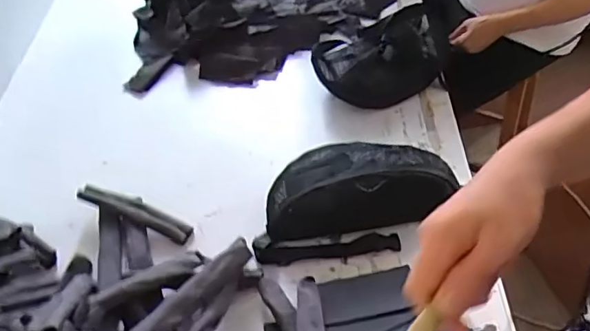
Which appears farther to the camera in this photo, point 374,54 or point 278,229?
point 374,54

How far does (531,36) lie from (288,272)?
2.559 feet

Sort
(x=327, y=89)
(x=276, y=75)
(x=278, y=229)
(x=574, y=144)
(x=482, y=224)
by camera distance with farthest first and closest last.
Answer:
(x=276, y=75) > (x=327, y=89) > (x=278, y=229) > (x=574, y=144) > (x=482, y=224)

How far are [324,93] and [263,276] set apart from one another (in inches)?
14.25

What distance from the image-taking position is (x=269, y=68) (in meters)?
1.08

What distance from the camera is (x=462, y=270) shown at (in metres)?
0.34

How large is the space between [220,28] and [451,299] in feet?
2.77

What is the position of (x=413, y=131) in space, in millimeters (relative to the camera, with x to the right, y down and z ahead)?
(209, -59, 951)

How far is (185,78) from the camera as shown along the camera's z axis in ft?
3.45

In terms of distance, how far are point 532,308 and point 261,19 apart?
736 mm

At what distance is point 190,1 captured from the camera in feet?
3.63

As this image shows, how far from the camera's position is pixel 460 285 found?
0.34 meters

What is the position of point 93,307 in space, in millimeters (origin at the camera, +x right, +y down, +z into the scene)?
(-246, 173, 656)

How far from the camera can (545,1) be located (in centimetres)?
109.7

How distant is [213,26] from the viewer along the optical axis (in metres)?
1.09

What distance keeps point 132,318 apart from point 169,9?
68.7 centimetres

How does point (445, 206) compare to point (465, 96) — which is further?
point (465, 96)

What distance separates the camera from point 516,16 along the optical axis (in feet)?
3.72

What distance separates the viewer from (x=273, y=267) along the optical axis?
76.0cm

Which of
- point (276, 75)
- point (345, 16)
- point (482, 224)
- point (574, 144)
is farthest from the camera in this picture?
point (345, 16)

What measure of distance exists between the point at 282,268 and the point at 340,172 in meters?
0.16

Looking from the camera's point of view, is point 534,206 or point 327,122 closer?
point 534,206

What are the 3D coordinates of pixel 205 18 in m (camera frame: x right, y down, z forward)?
(-0.182, -0.300, 1.100)
